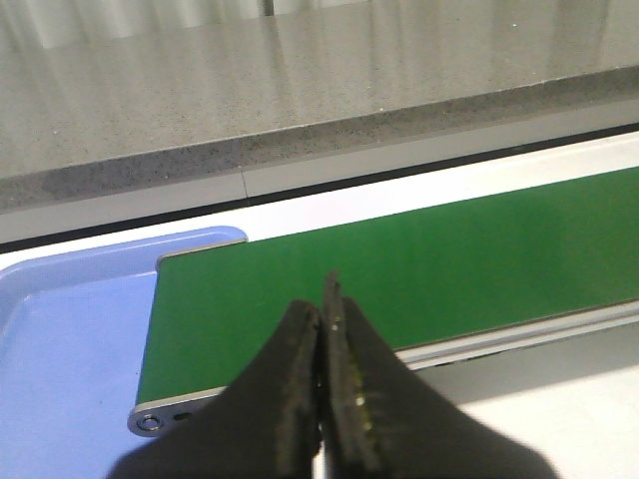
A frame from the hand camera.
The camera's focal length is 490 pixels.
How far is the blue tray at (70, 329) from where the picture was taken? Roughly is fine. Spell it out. four hundred sixty millimetres
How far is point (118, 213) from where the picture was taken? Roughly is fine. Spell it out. five hundred ninety-four millimetres
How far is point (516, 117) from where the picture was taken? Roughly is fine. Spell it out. six hundred eighteen millimetres
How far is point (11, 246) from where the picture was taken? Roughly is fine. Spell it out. five hundred eighty-nine millimetres
